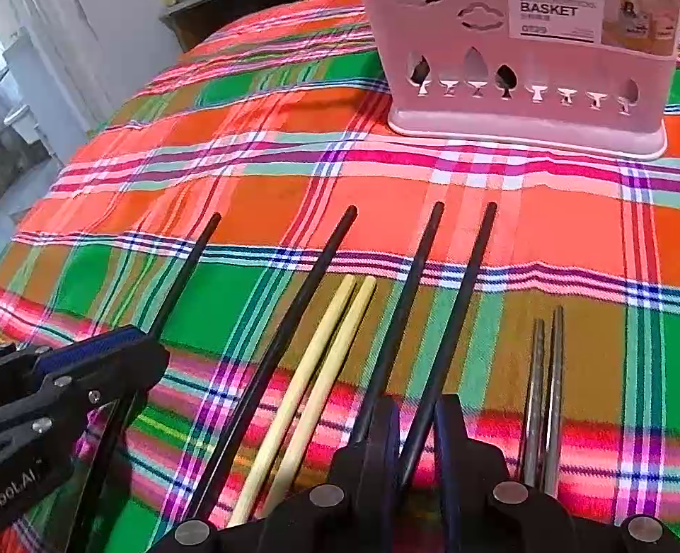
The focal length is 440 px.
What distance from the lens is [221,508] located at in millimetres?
124

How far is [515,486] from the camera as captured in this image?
0.07 m

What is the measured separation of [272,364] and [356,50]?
0.808ft

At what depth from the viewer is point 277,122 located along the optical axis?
0.26m

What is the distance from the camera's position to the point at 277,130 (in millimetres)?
249

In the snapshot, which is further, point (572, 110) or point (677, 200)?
point (572, 110)

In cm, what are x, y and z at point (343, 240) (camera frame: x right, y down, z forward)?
(0.1, -1.5, 17.7)

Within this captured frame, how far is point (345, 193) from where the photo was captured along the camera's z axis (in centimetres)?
19.6

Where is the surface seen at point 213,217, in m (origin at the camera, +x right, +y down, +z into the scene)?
(-0.066, -0.031, 0.217)

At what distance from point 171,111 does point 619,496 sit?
1.282 feet

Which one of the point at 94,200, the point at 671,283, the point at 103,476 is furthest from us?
the point at 94,200

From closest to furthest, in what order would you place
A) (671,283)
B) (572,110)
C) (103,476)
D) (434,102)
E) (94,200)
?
(671,283) < (103,476) < (572,110) < (434,102) < (94,200)

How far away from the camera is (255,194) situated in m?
0.22

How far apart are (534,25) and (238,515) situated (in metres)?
0.21

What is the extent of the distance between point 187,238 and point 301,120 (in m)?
0.10

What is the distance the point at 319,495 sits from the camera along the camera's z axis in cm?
7.4

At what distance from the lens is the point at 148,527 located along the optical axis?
12.6 centimetres

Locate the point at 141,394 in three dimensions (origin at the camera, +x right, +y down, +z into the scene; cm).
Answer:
(-8.4, 4.7, 16.3)

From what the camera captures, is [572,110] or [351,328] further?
[572,110]

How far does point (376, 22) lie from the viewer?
0.581ft

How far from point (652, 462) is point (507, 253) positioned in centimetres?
8.9

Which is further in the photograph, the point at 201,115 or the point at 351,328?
the point at 201,115

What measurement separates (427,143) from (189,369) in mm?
148
